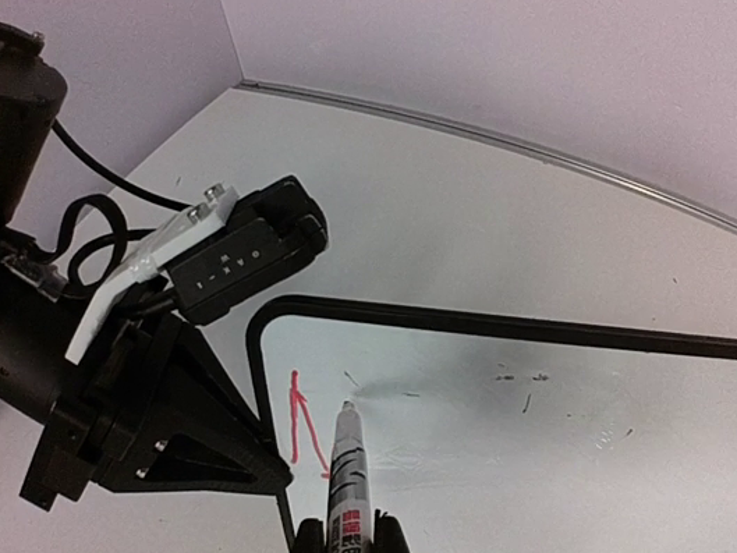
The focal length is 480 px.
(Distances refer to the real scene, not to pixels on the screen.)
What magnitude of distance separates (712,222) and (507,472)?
1.507 feet

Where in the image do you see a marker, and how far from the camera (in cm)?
[348, 467], 10.2 cm

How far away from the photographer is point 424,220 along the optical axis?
1.530ft

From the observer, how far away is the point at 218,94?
0.705 metres

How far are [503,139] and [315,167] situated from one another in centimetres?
22.6

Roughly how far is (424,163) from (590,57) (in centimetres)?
21.8

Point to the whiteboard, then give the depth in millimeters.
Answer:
[544,432], 153 millimeters

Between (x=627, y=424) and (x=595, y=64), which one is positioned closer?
(x=627, y=424)

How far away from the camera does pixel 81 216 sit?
542 millimetres

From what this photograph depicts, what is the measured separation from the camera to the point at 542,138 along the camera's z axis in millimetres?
535

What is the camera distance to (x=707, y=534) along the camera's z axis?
0.160 meters

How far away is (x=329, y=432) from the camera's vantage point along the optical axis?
0.576 feet

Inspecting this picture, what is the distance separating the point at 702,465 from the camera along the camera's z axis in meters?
0.144

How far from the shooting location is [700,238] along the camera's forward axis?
0.418 meters

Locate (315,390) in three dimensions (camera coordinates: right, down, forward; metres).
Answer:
(-0.019, 0.041, 0.167)

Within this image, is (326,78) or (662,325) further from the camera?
(326,78)

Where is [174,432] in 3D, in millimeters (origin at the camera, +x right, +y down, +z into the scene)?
(-70, 56, 158)

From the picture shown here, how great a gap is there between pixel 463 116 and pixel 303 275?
11.93 inches

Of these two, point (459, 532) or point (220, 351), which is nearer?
point (459, 532)
